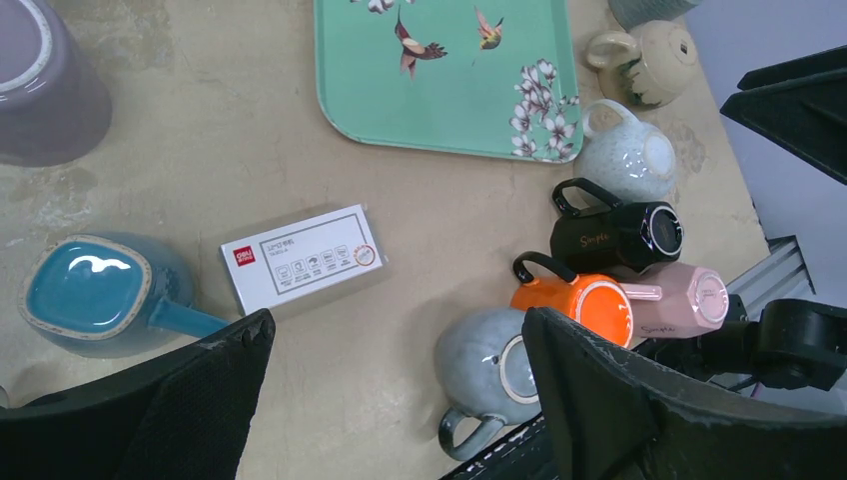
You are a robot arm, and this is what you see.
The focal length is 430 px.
- fingers to the grey-blue mug near x=483, y=372 forward along the gripper's axis: 2.7 in.
- distance, fingertips to the orange mug near x=589, y=297: 10.8 in.
- the pink mug near x=689, y=310 L/R of the gripper: Right.
- approach-axis distance from fingertips to the blue cup: 1.8 in.
- camera range to the white box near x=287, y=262: 12.6 in.
- the black mug near x=627, y=235 fingertip range: 12.4 in.
